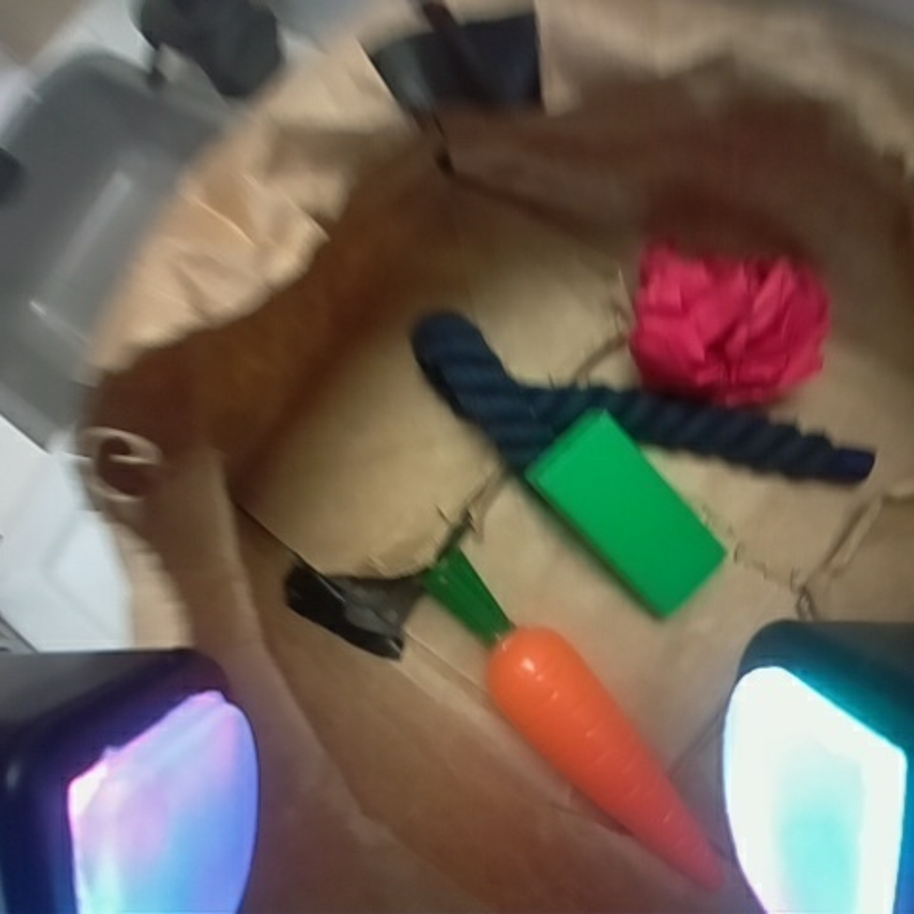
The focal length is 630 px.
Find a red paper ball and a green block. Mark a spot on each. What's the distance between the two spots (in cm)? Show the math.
Red paper ball: at (728, 320), depth ≈ 17.4 cm
Green block: at (623, 511), depth ≈ 18.2 cm
Difference across the image ≈ 6.1 cm
Depth difference = 18.2 - 17.4 = 0.8 cm
Total distance = √(difference across the image² + depth difference²) = √(6.1² + 0.8²) = 6.2 cm
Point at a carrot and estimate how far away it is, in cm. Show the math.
Position in the image: (593, 734)
Edges: (543, 756), (611, 695)
Span in the image = √((611 - 543)² + (756 - 695)²) = 91 px
Actual span ≈ 2.7 cm
Depth = focal length × actual span / span in the image = 630 × 2.7 / 91 = 18.7 cm
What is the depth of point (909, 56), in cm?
12.6
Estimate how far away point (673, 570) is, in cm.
18.6
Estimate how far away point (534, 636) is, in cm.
19.0
